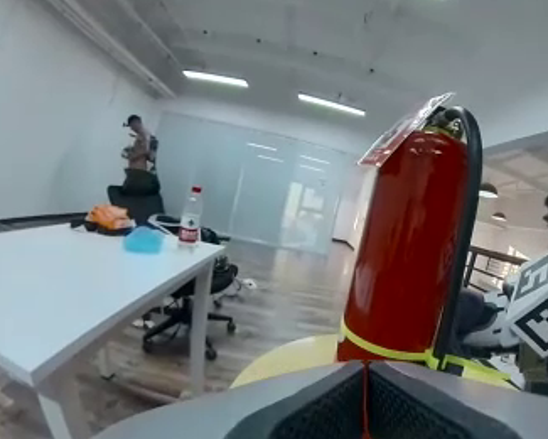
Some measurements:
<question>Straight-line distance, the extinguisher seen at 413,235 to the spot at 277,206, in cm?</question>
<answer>532.5 centimeters</answer>
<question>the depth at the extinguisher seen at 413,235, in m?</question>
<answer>0.241 meters</answer>
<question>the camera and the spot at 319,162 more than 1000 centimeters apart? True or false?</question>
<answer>false</answer>
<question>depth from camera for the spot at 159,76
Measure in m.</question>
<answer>4.975 meters</answer>
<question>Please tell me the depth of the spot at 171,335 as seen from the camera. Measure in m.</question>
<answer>1.728 meters</answer>
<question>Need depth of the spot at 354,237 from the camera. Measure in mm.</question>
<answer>5298 millimeters</answer>
